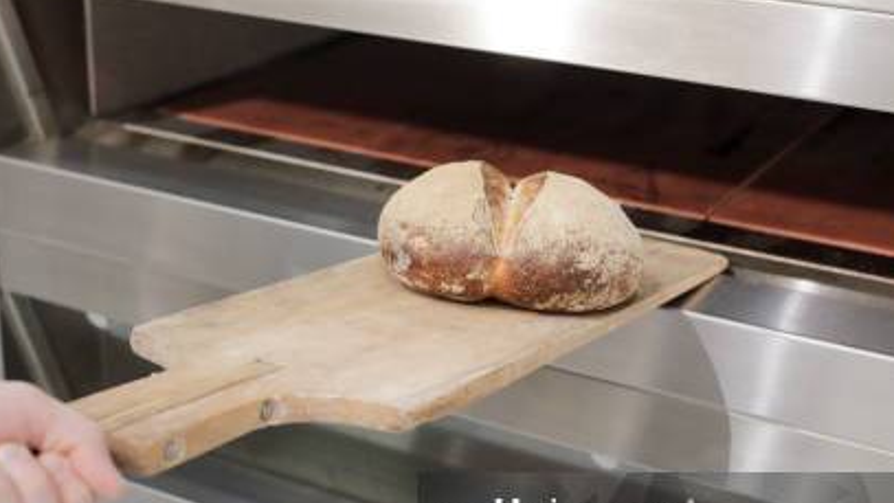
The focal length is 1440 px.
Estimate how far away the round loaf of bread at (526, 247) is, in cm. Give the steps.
Edge pixels: (377, 220), (644, 253)
Real size ≈ 15.2 cm
Size in the image = √((644 - 377)² + (253 - 220)²) = 269 px
Distance from the camera = focal length × real size / size in the image = 1440 × 15.2 / 269 = 81.4 cm
